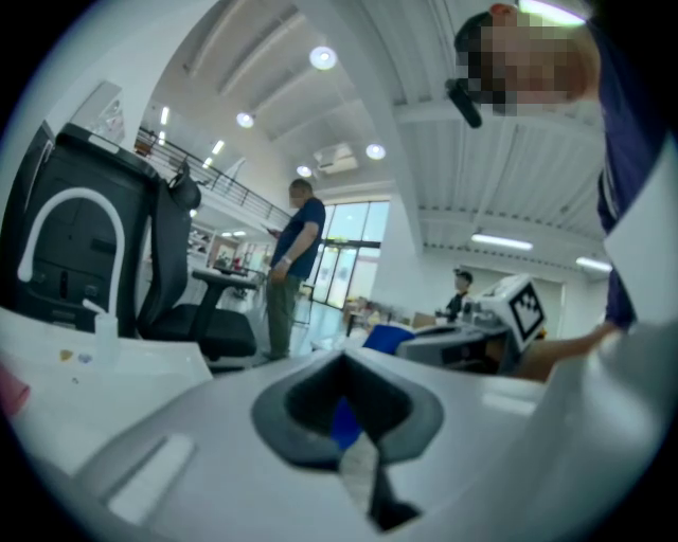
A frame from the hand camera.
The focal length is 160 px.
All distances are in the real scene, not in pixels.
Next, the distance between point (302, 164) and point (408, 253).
Just about 495.3 cm.

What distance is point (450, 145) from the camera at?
That's 126.0 cm.

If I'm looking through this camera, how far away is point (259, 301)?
323.7 cm, roughly.

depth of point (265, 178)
Depth: 493.9 cm.

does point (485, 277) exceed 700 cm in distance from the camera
no

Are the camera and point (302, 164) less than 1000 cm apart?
yes

